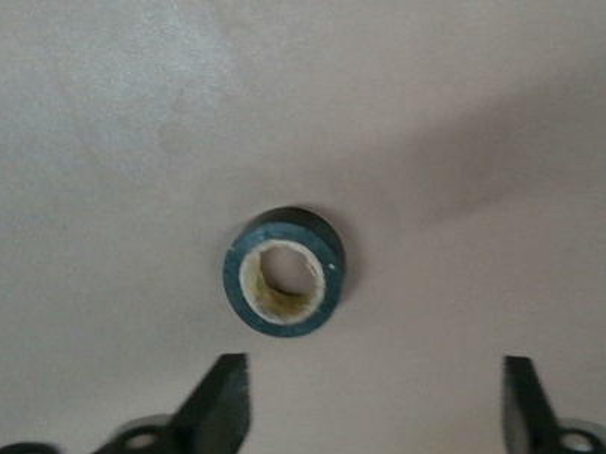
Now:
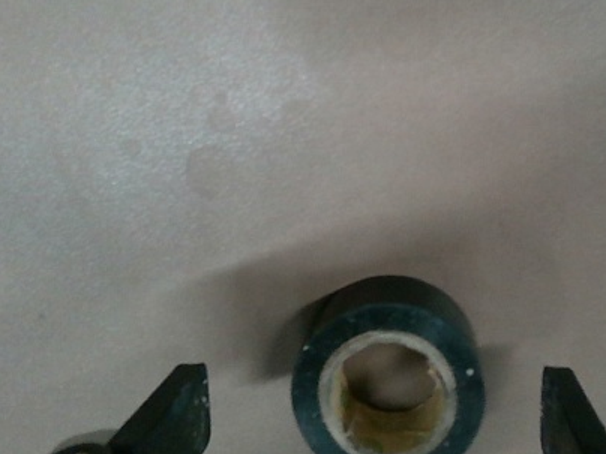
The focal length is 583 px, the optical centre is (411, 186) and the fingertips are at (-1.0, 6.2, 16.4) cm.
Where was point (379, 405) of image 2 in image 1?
[278, 284]
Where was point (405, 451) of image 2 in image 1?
[294, 315]
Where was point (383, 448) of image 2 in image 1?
[280, 313]
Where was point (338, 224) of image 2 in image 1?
[256, 173]
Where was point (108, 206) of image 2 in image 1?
[109, 157]
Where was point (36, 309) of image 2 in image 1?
[61, 223]
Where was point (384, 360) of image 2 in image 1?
[280, 255]
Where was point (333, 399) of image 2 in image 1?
[249, 281]
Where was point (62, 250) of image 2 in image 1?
[78, 185]
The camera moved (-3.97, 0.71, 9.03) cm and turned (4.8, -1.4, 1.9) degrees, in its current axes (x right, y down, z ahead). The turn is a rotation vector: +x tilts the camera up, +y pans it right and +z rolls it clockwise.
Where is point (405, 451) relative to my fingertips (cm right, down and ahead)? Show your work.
Match in image 1: (294, 315)
Lens distortion: small
With the camera's turn undone = (294, 315) rotated by (-4.8, 1.4, -1.9) degrees = (312, 370)
Disparity in x = 312 - 405 = -93 px
Pixels from centre = 312 - 411 = -99 px
Depth = (focal length · move right - pixels from centre · move ahead) / disparity = (583 · (-3.97) - (-99) · 9.03) / (-93) = (-2314.51 - (-893.97)) / (-93) = -1420.54 / (-93) = 15.3 cm
Right of the camera = (x - centre x) · depth / focal length = (405 - 411) · 15.3 / 583 = -0.2 cm
Down from the camera = (y - centre y) · depth / focal length = (451 - 186) · 15.3 / 583 = 7.0 cm
From the fingertips = (right, down, depth) - fingertips = (-0.2, 7.0, 15.3) - (-1.0, 6.2, 16.4) = (0.8, 0.8, -1.1) cm
Is that point where the fingertips would close? yes
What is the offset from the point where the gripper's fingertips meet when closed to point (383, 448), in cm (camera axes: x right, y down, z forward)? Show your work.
Match in image 1: (280, 313)
Lens distortion: small
With the camera's turn undone = (280, 313) rotated by (-4.8, 1.4, -1.9) degrees = (297, 369)
Disparity in x = 297 - 383 = -86 px
Pixels from centre = 297 - 411 = -114 px
Depth = (focal length · move right - pixels from centre · move ahead) / disparity = (583 · (-3.97) - (-114) · 9.03) / (-86) = (-2314.51 - (-1029.42)) / (-86) = -1285.09 / (-86) = 14.9 cm
Right of the camera = (x - centre x) · depth / focal length = (383 - 411) · 14.9 / 583 = -0.7 cm
Down from the camera = (y - centre y) · depth / focal length = (448 - 186) · 14.9 / 583 = 6.7 cm
From the fingertips = (right, down, depth) - fingertips = (-0.7, 6.7, 14.9) - (-1.0, 6.2, 16.4) = (0.3, 0.5, -1.5) cm
Is that point where the fingertips would close? yes
